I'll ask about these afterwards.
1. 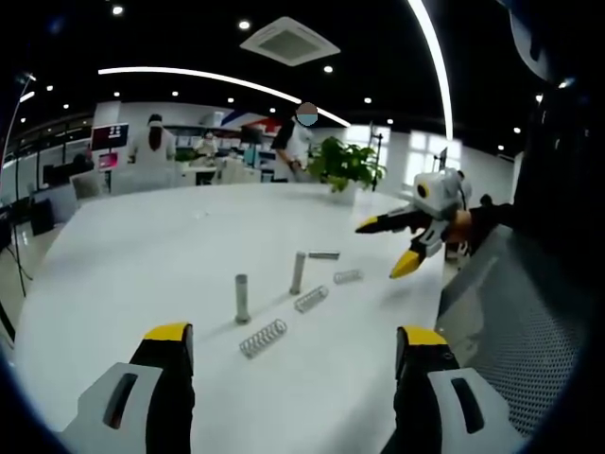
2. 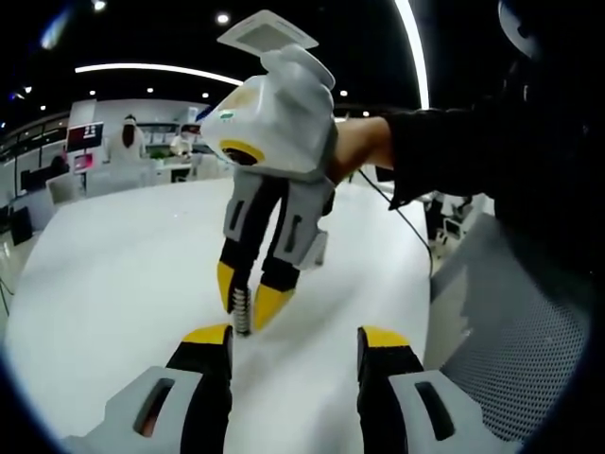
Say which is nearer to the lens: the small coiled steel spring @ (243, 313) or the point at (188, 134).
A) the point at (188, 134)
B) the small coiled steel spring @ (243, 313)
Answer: B
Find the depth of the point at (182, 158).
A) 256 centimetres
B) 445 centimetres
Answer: A
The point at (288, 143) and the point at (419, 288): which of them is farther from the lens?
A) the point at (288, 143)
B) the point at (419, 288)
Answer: B
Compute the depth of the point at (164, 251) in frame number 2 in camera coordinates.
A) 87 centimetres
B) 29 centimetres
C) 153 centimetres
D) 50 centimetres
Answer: B
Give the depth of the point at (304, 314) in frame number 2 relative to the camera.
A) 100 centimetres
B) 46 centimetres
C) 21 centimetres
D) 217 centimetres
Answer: C
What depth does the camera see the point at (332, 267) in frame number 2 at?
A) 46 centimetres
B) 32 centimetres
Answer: B
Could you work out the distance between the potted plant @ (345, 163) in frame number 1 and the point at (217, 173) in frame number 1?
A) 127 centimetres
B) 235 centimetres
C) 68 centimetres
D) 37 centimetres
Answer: B
